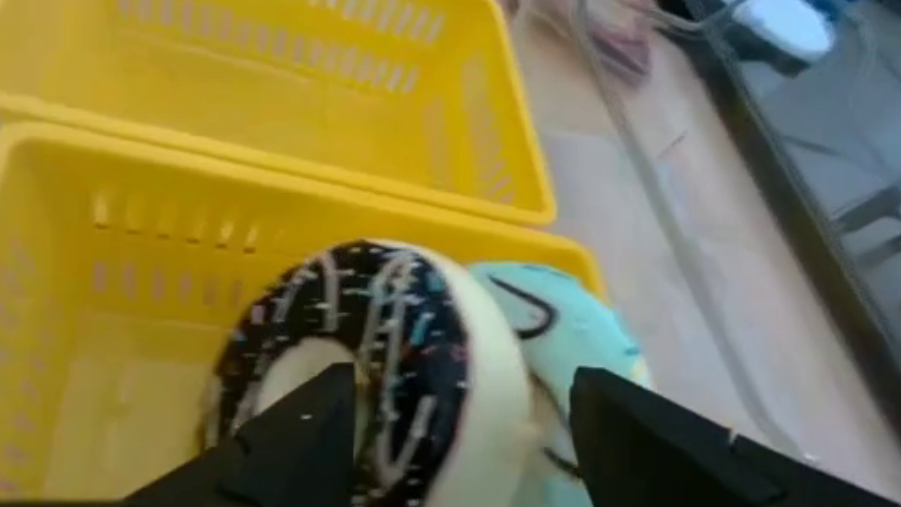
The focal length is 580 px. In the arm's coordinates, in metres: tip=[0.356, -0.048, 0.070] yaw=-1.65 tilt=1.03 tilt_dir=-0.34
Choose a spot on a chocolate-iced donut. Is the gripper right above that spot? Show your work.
Chocolate-iced donut: at (370, 410)
Where the gripper would land: (462, 388)
Gap right in the image ≈ -0.017 m
Gap up in the image ≈ -0.005 m
Image right, in the arm's axes = (cos(yaw), sin(yaw)) = (cos(-1.65), sin(-1.65)) = (-0.079, -0.997)
Image up, in the arm's axes = (-sin(yaw), cos(yaw)) = (0.997, -0.079)
Move = gap right × image right + gap up × image up = -0.017 × (-0.079, -0.997) + (-0.005) × (0.997, -0.079) = (-0.004, 0.017) m
New position = tip + move = (0.356, -0.048) + (-0.004, 0.017) = (0.352, -0.031) m
Distance to move = √((-0.004)² + 0.017²) = 0.017 m
Lined up (within 0.02 m)? 0.017 < 0.02, so yes
